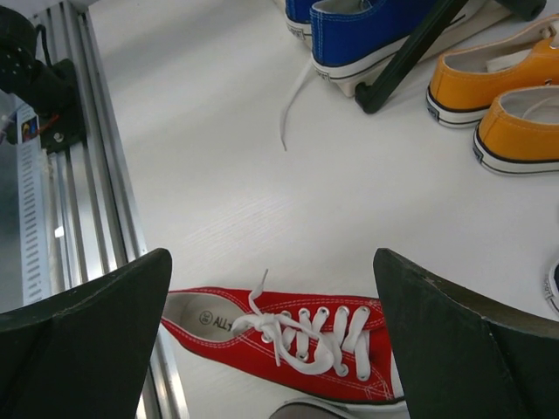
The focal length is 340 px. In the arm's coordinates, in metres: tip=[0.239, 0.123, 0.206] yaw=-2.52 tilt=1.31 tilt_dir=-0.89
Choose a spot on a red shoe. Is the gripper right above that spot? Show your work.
Red shoe: at (330, 353)
Spot straight below the gripper: (310, 311)
Offset right in the image ≈ 0.015 m
Offset up in the image ≈ -0.034 m
Image right, in the arm's axes = (cos(yaw), sin(yaw)) = (cos(-2.52), sin(-2.52)) = (-0.813, -0.582)
Image up, in the arm's axes = (-sin(yaw), cos(yaw)) = (0.582, -0.813)
Move = offset right × image right + offset up × image up = 0.015 × (-0.813, -0.582) + (-0.034) × (0.582, -0.813) = (-0.032, 0.019) m
Target = tip + move = (0.239, 0.123) + (-0.032, 0.019) = (0.207, 0.142) m
Length of the move = √((-0.032)² + 0.019²) = 0.037 m
Lined up (within 0.02 m)? 0.037 ≥ 0.02, so no
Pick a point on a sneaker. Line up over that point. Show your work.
Sneaker: at (517, 134)
Spot straight below the gripper: (310, 311)
Offset right in the image ≈ 0.186 m
Offset up in the image ≈ 0.139 m
Image right, in the arm's axes = (cos(yaw), sin(yaw)) = (cos(-2.52), sin(-2.52)) = (-0.813, -0.582)
Image up, in the arm's axes = (-sin(yaw), cos(yaw)) = (0.582, -0.813)
Move = offset right × image right + offset up × image up = 0.186 × (-0.813, -0.582) + 0.139 × (0.582, -0.813) = (-0.070, -0.221) m
Target = tip + move = (0.239, 0.123) + (-0.070, -0.221) = (0.169, -0.098) m
Length of the move = √((-0.070)² + (-0.221)²) = 0.232 m
Lined up already (within 0.02 m)? 0.232 ≥ 0.02, so no
